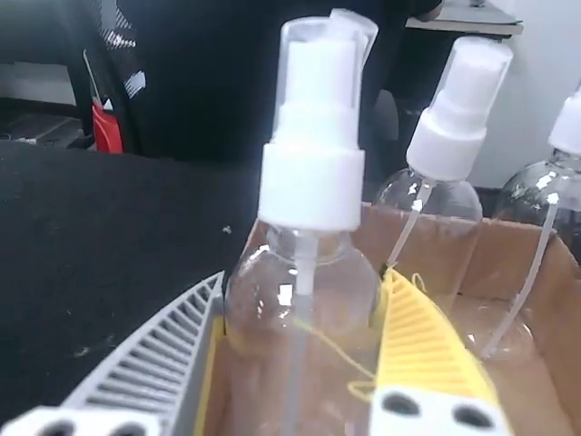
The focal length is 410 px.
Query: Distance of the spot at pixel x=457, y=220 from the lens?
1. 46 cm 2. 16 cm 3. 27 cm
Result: 2
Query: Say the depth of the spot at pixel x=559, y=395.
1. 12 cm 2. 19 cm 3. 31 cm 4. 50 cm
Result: 2
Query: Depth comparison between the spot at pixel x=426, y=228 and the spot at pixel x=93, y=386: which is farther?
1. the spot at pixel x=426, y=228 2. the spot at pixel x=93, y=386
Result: 1
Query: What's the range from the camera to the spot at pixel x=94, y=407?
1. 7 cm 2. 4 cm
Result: 1
